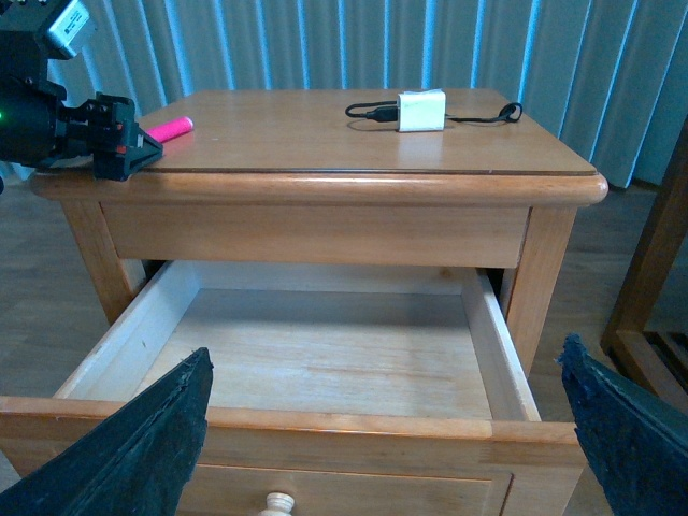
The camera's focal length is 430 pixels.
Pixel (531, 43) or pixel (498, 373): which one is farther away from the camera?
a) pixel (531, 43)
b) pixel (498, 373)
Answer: a) pixel (531, 43)
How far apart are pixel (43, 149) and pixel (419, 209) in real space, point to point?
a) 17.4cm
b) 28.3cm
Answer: b) 28.3cm
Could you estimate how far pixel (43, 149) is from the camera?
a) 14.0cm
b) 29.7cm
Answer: b) 29.7cm
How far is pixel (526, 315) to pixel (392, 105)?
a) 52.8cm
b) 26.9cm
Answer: b) 26.9cm
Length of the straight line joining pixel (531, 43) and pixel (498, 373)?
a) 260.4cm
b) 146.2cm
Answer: b) 146.2cm
